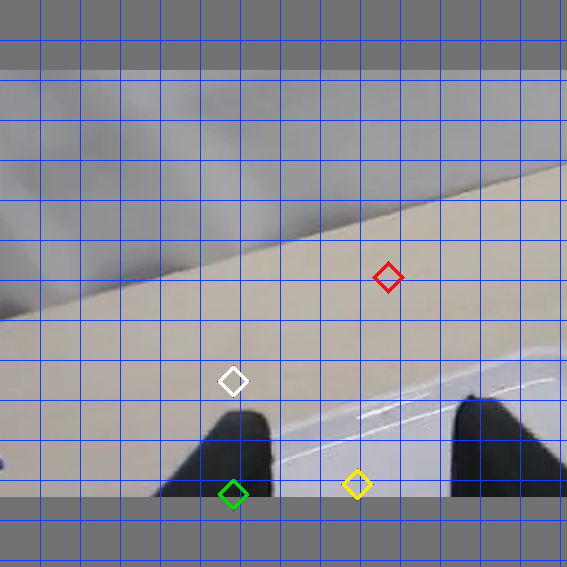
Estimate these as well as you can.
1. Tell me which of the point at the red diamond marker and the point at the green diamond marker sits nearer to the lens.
the point at the green diamond marker
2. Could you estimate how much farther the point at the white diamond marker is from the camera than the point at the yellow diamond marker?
0.123 metres
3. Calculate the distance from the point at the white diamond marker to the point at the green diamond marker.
0.509 metres
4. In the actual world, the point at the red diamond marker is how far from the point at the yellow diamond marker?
0.183 metres
